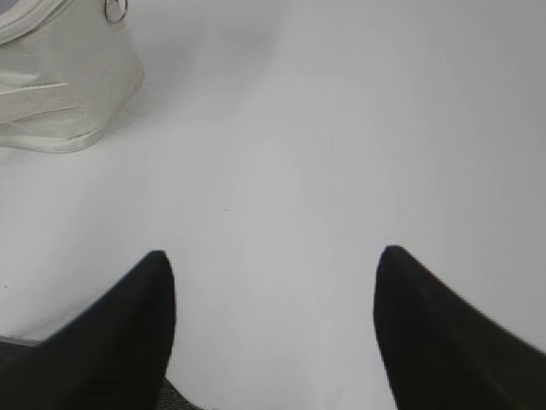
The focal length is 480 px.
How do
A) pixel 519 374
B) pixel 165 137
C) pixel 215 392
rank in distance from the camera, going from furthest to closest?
pixel 165 137
pixel 215 392
pixel 519 374

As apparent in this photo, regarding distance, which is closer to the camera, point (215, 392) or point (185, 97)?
point (215, 392)

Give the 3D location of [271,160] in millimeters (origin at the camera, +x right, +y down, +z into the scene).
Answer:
(-2, -37, 400)

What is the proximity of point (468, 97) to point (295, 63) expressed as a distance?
0.533 feet

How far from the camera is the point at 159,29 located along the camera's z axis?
51.5cm

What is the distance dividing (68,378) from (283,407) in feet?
0.810

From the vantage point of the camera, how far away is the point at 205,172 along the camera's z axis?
15.78 inches

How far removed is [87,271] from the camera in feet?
1.181

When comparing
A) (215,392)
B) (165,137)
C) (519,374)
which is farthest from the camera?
(165,137)

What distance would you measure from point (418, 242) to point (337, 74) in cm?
18.9

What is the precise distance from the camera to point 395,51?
46.1cm

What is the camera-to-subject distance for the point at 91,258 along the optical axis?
14.39 inches

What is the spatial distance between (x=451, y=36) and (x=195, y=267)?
13.04 inches

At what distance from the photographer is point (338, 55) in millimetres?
466

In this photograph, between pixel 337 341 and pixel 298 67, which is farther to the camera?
pixel 298 67

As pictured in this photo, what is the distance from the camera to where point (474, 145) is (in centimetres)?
38.9

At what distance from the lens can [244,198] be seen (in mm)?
381

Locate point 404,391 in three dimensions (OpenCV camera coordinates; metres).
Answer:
(0.027, 0.039, 0.102)

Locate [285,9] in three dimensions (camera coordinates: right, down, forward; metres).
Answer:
(0.014, -0.212, 0.515)

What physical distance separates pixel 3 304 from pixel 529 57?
0.484 meters

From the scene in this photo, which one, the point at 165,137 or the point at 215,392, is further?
the point at 165,137

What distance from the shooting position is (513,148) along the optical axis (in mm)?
384

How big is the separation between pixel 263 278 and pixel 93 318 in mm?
257
